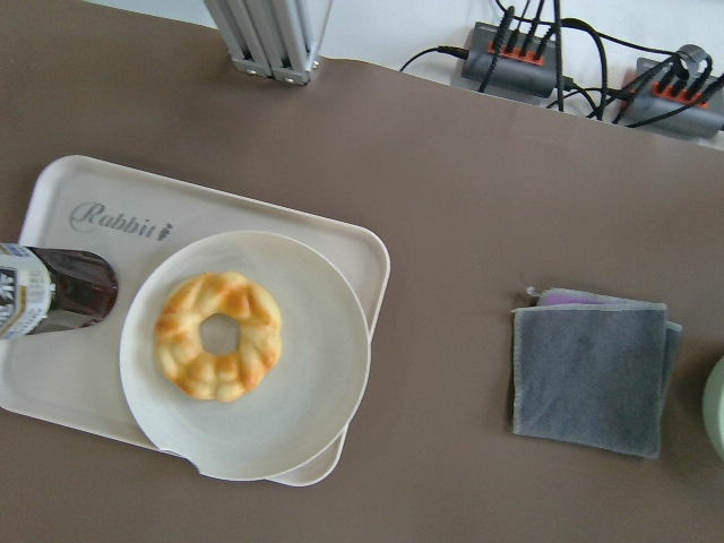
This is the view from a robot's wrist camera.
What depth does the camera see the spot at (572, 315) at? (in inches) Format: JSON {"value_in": 17.2}
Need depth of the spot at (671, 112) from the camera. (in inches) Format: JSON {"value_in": 19.0}
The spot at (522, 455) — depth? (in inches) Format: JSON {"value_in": 17.4}
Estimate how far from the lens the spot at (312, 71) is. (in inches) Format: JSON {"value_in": 17.7}
